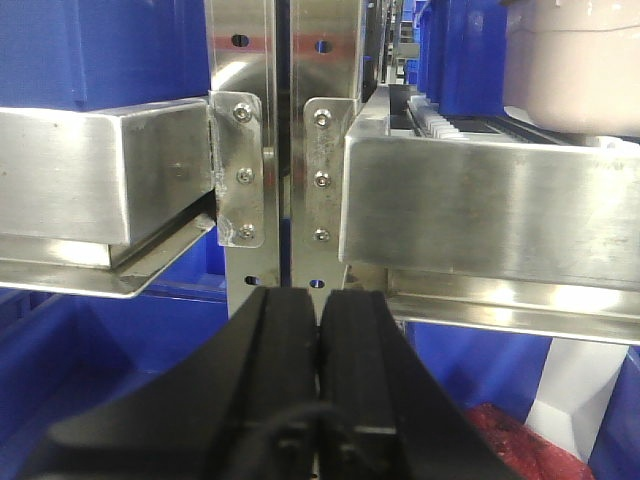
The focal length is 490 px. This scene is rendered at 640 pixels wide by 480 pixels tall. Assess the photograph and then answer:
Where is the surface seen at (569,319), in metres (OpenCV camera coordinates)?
(0.145, 0.057, 0.276)

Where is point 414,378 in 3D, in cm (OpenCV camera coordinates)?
(1.7, 2.6, 7.9)

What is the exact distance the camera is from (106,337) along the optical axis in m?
0.895

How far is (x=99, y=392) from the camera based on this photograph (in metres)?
0.874

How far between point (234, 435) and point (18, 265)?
292mm

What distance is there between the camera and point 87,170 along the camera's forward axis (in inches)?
9.83

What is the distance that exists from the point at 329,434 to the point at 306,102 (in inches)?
11.48

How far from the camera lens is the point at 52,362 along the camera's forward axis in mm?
852

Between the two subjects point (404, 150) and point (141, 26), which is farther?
point (141, 26)

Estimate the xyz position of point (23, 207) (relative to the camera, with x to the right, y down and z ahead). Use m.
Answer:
(-0.149, -0.005, 0.260)

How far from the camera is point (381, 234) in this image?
0.780 ft

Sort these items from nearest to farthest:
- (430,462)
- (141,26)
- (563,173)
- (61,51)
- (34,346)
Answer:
(430,462) → (563,173) → (61,51) → (141,26) → (34,346)

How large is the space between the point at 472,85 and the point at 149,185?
18.98 inches

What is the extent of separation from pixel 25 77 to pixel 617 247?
12.69 inches

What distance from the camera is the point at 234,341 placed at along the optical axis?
88mm

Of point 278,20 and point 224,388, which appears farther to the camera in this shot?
point 278,20

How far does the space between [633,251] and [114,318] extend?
83.0cm

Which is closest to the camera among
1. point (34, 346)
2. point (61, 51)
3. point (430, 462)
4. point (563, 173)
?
point (430, 462)

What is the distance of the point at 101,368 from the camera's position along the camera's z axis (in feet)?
2.986

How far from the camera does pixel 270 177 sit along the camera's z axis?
1.225 ft

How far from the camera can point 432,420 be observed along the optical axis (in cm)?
6.8

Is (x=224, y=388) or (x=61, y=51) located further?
(x=61, y=51)

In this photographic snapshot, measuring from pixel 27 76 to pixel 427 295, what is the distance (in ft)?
0.863
